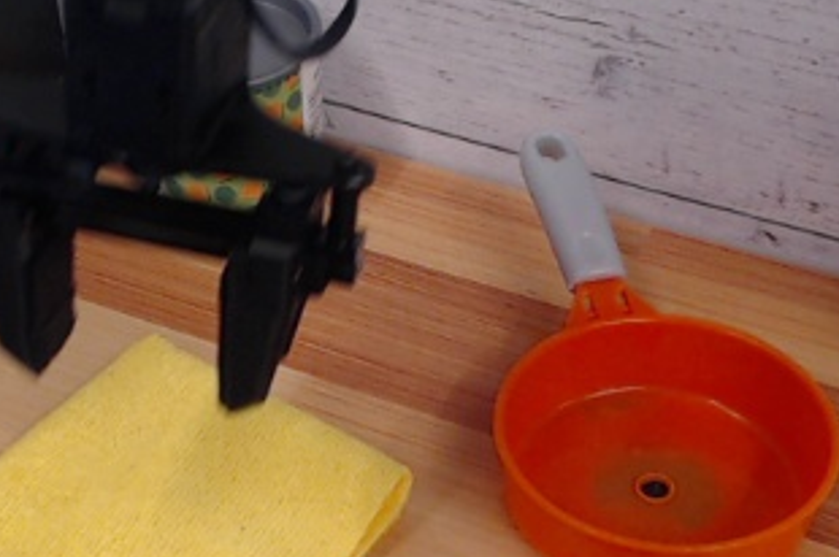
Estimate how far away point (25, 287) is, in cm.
38.0
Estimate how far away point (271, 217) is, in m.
0.359
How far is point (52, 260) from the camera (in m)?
0.394
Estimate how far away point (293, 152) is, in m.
0.354
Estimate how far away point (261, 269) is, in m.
0.357
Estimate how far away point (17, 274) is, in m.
0.375
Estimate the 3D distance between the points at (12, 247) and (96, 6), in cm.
6.3
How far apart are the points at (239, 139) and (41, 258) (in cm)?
6.1
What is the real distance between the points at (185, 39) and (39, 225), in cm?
6.9
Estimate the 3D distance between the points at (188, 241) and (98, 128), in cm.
3.4
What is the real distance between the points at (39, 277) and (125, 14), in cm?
7.8
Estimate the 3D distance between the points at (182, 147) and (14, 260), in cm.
5.2
